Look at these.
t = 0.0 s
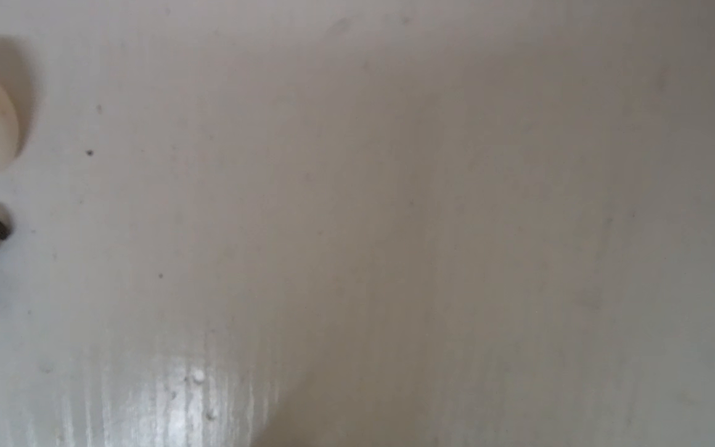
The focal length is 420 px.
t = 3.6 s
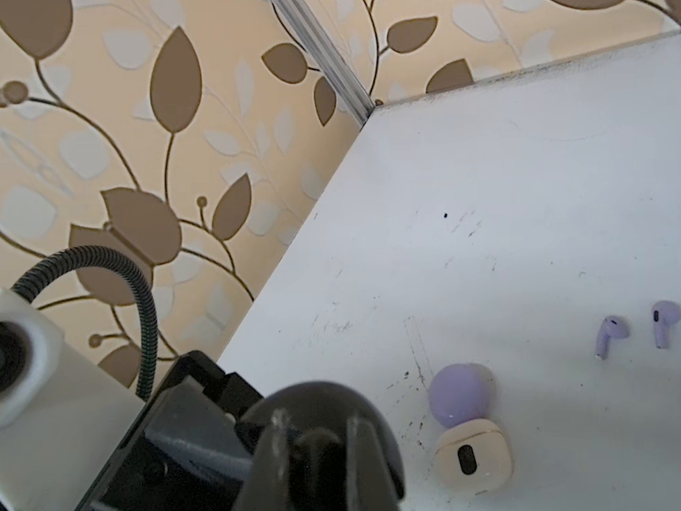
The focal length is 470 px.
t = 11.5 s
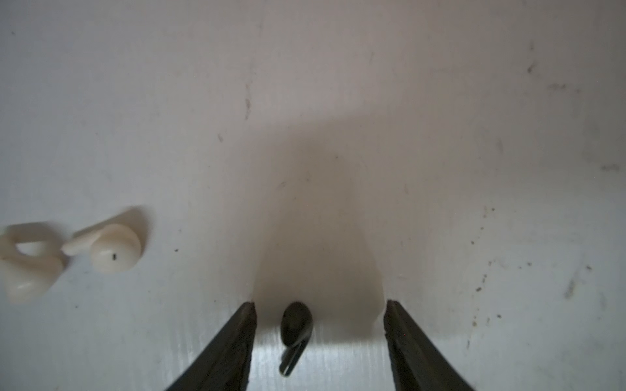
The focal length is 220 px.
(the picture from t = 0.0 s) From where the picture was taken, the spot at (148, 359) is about 83mm away.
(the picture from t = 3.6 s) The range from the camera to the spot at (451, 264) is 520mm.
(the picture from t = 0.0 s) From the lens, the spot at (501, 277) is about 88mm away.
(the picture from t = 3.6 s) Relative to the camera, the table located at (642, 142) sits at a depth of 464mm.
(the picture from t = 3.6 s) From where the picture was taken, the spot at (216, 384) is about 207mm away.
